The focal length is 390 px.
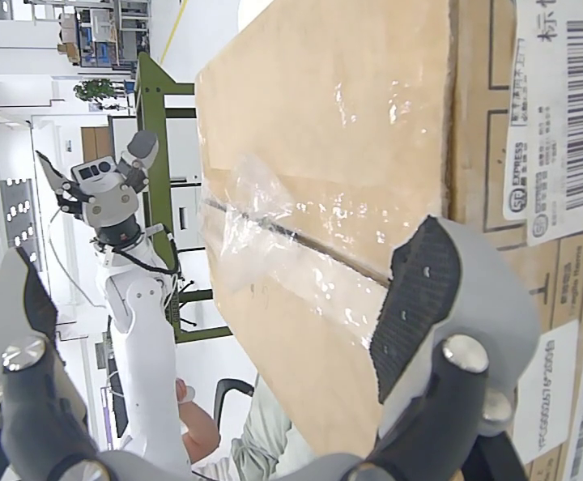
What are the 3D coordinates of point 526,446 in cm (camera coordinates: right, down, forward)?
(8.1, 7.2, 14.0)

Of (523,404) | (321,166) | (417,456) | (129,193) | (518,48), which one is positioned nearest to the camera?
(417,456)

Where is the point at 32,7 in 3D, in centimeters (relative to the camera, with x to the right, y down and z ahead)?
(-380.3, -343.3, 499.0)

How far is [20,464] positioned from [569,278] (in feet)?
0.503

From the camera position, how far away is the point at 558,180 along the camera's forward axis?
0.389 ft

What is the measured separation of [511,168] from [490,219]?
0.015 meters

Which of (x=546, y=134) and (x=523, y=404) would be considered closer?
(x=546, y=134)

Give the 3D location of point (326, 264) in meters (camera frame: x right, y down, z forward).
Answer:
(0.014, 0.010, 0.171)

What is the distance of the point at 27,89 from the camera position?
5585 mm

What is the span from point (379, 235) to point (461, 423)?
0.072m

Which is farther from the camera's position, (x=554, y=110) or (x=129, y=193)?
(x=129, y=193)

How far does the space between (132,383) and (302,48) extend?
0.530m

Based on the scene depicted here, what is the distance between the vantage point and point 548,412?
0.141m

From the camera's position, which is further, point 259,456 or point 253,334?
point 259,456

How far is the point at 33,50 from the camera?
4.847 metres

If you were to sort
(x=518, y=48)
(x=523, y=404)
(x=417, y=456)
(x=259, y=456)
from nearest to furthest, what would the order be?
(x=417, y=456) < (x=518, y=48) < (x=523, y=404) < (x=259, y=456)

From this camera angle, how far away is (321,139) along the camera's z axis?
160mm

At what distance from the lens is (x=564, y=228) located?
124 mm

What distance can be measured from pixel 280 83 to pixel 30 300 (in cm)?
14.6

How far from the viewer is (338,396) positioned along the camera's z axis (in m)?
0.182

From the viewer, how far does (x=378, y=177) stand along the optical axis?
0.433 ft

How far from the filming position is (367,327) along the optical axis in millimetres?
153

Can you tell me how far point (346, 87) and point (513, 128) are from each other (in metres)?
0.056
